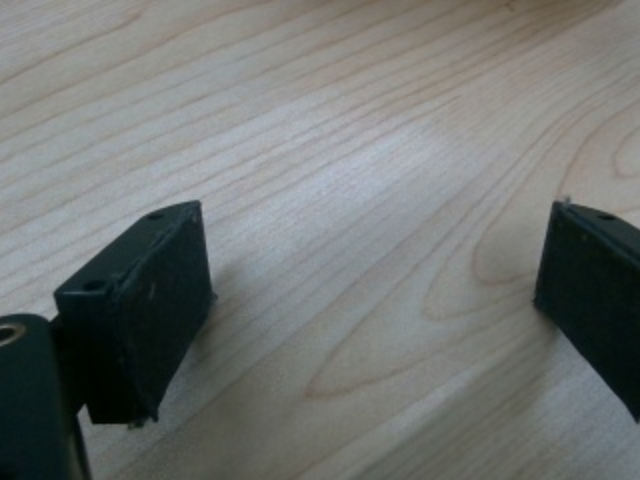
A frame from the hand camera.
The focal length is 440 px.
How far does the camera sit from the point at (387, 189)? Round it. Tell me briefly.
12 cm or so.
What is the depth separation between the point at (255, 439) and the point at (5, 201), the farther of the two? Round it. Tell me briefly.
Around 3 cm deeper.
ok so the point at (609, 165) and the point at (49, 89), which one is further away from the camera in this shot
Tell me briefly.
The point at (49, 89), by depth.
Depth-wise, the point at (563, 41) or the point at (359, 391): which comes first? Tell me briefly.
Going with the point at (359, 391).
What is the direct line distance between the point at (49, 89) and the point at (5, 201)? Round it. Tell me briefly.
Approximately 4 cm.
Calculate the distance from the point at (387, 189) to the point at (359, 391). Round it. Tell me briefly.
My estimate is 5 cm.
